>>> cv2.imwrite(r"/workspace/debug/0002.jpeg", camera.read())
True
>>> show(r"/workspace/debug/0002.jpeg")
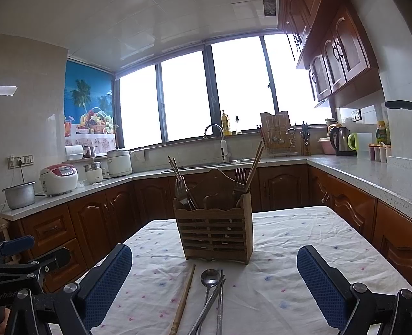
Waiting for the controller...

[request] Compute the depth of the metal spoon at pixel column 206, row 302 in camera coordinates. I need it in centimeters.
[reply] 24.0 centimetres or so.
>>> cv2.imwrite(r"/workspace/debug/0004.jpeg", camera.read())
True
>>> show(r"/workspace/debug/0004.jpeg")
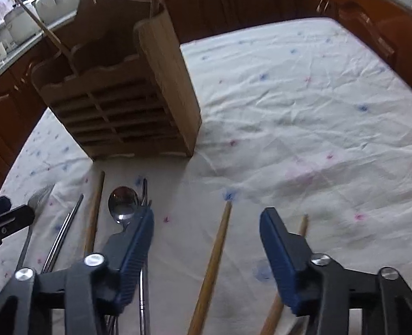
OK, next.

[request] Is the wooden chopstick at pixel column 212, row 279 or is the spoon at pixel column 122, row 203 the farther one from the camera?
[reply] The spoon is the farther one.
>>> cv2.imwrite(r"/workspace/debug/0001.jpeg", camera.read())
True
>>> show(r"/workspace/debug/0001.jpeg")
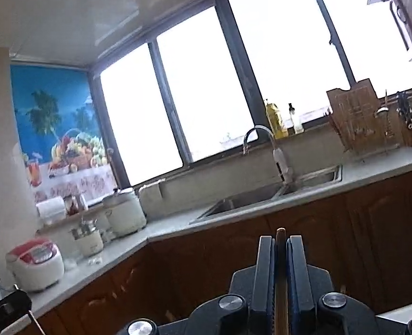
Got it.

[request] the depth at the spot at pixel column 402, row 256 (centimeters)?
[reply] 103.9 centimetres.
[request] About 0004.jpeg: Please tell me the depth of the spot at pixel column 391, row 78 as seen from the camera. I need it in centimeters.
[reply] 22.7 centimetres.
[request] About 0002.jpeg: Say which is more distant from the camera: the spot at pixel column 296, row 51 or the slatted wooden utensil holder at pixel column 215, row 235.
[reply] The spot at pixel column 296, row 51 is further.
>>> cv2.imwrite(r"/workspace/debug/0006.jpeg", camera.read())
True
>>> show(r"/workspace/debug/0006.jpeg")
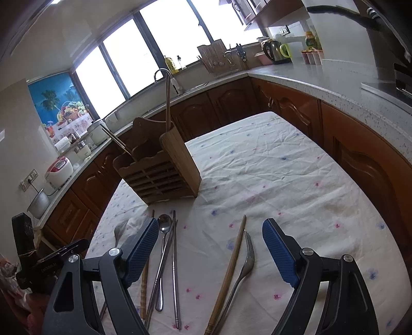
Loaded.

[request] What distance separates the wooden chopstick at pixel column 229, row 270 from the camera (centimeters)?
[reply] That's 16.6 centimetres.
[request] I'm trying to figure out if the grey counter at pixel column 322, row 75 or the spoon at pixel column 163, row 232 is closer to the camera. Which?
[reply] The spoon is nearer.
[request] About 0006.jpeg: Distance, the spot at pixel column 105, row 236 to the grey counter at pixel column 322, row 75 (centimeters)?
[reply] Somewhere around 79.5 centimetres.
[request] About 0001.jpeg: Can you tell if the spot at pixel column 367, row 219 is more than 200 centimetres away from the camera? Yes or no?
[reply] no
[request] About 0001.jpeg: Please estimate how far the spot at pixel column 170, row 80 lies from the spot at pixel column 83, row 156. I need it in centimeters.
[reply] About 91.2 centimetres.
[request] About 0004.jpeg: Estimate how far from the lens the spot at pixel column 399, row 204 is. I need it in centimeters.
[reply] Close to 14.7 centimetres.
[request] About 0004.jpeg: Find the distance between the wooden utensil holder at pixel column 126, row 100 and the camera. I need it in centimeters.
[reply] Around 19.8 centimetres.
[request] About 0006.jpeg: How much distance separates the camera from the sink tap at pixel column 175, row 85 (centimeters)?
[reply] 150.7 centimetres or so.
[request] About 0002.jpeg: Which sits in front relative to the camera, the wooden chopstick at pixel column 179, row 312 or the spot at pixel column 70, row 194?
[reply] It's the wooden chopstick at pixel column 179, row 312.
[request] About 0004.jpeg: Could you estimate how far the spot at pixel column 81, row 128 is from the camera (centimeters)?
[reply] Estimated at 23.7 centimetres.
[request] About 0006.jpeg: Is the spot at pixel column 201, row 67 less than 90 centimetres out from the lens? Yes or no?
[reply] no
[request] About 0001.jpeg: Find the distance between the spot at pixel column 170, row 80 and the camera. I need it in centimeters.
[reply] 226.6 centimetres.
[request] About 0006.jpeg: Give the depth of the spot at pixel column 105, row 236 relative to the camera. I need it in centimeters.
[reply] It's about 33.3 centimetres away.
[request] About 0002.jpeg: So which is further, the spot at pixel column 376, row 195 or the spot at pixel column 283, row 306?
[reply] The spot at pixel column 376, row 195 is further.
